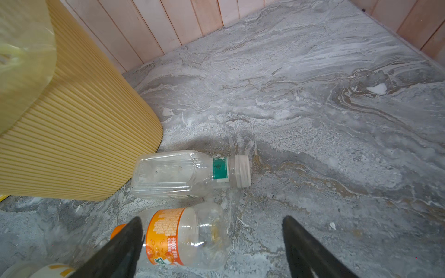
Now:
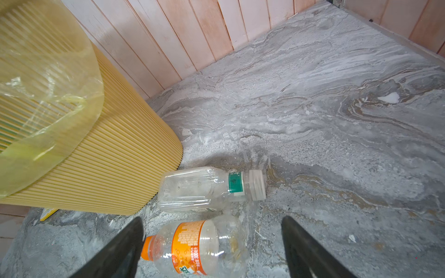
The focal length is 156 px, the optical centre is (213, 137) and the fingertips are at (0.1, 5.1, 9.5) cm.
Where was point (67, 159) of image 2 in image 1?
[6, 133]
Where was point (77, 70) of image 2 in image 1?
[13, 9]
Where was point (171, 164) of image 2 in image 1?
[149, 146]
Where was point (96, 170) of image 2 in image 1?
[52, 149]
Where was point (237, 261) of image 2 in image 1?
[218, 250]
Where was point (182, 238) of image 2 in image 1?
[159, 228]
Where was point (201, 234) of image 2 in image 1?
[180, 223]
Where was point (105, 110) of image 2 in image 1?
[60, 74]
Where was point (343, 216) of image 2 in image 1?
[326, 204]
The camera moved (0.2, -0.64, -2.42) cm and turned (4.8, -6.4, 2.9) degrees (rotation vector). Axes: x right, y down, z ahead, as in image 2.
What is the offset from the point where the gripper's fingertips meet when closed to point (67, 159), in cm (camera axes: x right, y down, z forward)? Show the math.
Same point in image 1: (6, 133)
Lens distortion: small
Corrected for the turn = (6, 133) rotated by (-4.8, 6.4, -2.9) degrees = (48, 155)
Disparity in x = 48 - 67 = -19 px
Pixels from centre = 48 - 213 = -165 px
Depth = (focal length * move right - pixels from centre * move ahead) / disparity = (156 * 0.2 - (-165) * (-2.42)) / (-19) = (31.2 - 399.3) / (-19) = -368.1 / (-19) = 19.4 cm
Right of the camera: about -18.3 cm
Down from the camera: about 2.6 cm
From the fingertips = (right, down, depth) - fingertips = (-18.3, 2.6, 19.4) - (0.1, 5.1, 9.5) = (-18.4, -2.5, 9.9) cm
Would closing now pinch that exact spot? no
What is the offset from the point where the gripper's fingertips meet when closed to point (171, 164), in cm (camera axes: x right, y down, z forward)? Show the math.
Same point in image 1: (149, 146)
Lens distortion: small
Corrected for the turn = (149, 146) rotated by (-4.8, 6.4, -2.9) degrees = (169, 161)
Disparity in y = 161 - 164 = -3 px, too small to triangulate
Depth: about 32.3 cm
Right of the camera: about -8.7 cm
Down from the camera: about 5.3 cm
From the fingertips = (right, down, depth) - fingertips = (-8.7, 5.3, 32.3) - (0.1, 5.1, 9.5) = (-8.8, 0.2, 22.8) cm
Would closing now pinch that exact spot? no
